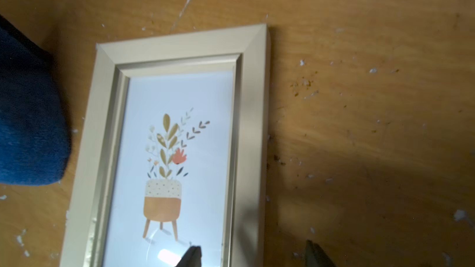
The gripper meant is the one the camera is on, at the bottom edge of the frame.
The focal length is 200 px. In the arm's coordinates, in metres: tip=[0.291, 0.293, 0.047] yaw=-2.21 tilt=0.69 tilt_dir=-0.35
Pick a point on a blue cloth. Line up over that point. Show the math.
Blue cloth: at (17, 141)
Where the gripper would land: (253, 245)
Error right in the picture: about -0.176 m
Error up in the picture: about 0.061 m
Picture right, in the arm's axes = (cos(yaw), sin(yaw)) = (cos(-2.21), sin(-2.21)) = (-0.597, -0.803)
Picture up, in the arm's axes = (-sin(yaw), cos(yaw)) = (0.803, -0.597)
Move = error right * picture right + error up * picture up = -0.176 * (-0.597, -0.803) + 0.061 * (0.803, -0.597) = (0.154, 0.105) m
New position = tip + move = (0.291, 0.293) + (0.154, 0.105) = (0.445, 0.398) m
Length of the move = sqrt(0.154^2 + 0.105^2) = 0.186 m
Lined up already (within 0.02 m)? 0.186 >= 0.02, so no
